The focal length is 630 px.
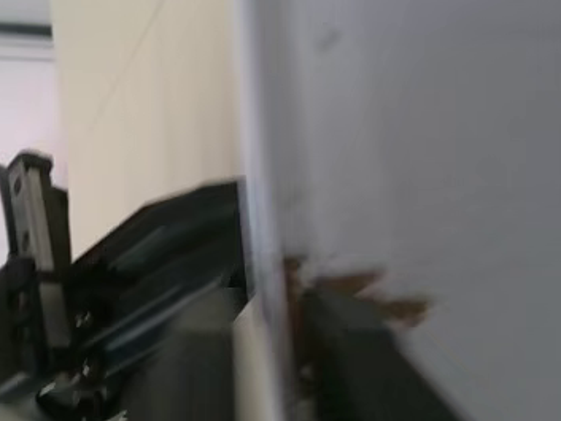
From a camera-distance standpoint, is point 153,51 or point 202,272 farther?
point 153,51

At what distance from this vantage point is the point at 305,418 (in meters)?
0.08

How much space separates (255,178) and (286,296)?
0.02 m

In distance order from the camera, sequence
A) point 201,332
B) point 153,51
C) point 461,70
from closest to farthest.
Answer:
point 201,332 < point 461,70 < point 153,51

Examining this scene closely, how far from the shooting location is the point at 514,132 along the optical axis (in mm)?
121

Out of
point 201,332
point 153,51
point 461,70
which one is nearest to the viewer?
point 201,332

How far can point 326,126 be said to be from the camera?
108 millimetres

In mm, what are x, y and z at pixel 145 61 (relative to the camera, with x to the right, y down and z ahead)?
(-95, -104, 438)

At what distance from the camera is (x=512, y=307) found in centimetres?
11.5

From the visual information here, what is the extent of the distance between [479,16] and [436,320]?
0.187 feet

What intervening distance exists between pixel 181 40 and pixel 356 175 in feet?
0.93

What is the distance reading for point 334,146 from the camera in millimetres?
108

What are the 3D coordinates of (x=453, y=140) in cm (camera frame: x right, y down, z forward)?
(3.1, -1.2, 11.7)

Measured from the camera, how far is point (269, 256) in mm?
94

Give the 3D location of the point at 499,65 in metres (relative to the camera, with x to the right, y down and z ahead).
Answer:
(0.040, -0.026, 0.122)

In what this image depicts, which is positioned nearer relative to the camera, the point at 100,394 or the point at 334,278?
the point at 334,278

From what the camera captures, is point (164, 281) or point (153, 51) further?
point (153, 51)

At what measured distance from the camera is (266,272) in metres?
0.09

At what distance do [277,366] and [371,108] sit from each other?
50 millimetres

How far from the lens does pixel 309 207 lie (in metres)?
0.10

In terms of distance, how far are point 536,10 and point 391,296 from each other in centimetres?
6.3

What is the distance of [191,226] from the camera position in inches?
5.57
